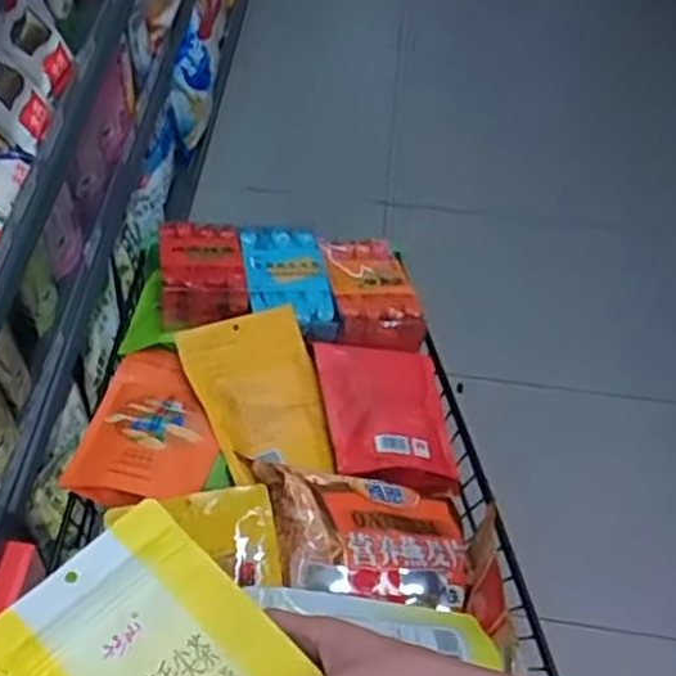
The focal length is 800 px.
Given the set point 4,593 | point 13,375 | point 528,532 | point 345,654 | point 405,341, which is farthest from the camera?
point 528,532

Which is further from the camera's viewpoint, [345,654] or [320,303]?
[320,303]

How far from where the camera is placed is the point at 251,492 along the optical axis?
73.0cm

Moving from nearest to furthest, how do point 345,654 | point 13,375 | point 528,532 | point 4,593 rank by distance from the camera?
point 345,654, point 4,593, point 13,375, point 528,532

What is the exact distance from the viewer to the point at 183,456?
804 millimetres

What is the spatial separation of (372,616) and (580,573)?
1.671 m

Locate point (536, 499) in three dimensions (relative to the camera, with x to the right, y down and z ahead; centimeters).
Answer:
(50.4, 42.1, 209.5)

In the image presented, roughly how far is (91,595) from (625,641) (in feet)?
4.615

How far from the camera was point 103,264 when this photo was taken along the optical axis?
1.620 meters

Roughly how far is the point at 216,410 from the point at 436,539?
266mm

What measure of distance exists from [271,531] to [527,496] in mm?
1513

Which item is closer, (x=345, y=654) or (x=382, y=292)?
(x=345, y=654)

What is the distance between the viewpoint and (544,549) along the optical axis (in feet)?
7.017

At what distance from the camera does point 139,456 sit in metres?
0.788

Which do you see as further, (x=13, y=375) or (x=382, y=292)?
(x=13, y=375)

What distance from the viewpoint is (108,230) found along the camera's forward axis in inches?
65.57

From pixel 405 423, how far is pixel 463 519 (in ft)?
0.393

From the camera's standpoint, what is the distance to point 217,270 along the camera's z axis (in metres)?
0.960

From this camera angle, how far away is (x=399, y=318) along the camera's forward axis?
0.968m

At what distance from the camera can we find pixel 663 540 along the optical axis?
2168mm

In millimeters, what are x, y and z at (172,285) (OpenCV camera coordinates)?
(-192, -58, 927)

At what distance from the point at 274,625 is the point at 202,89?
200.4 cm

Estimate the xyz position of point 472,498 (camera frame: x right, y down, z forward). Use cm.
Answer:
(14.1, 17.2, 85.9)
